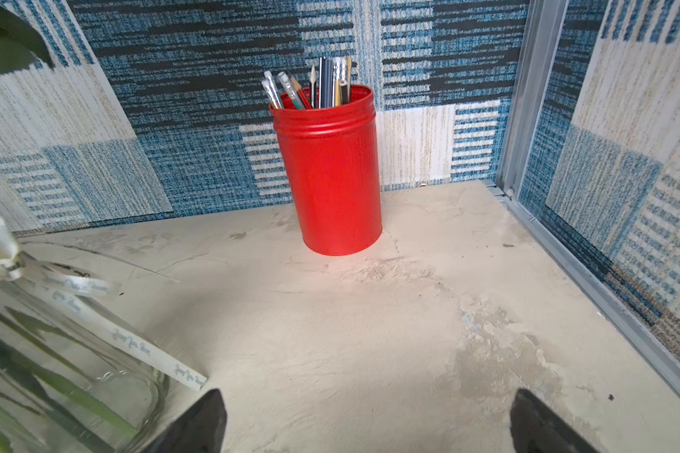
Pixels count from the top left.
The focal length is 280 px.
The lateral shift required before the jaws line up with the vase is 18cm left.
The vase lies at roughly 16cm from the camera.
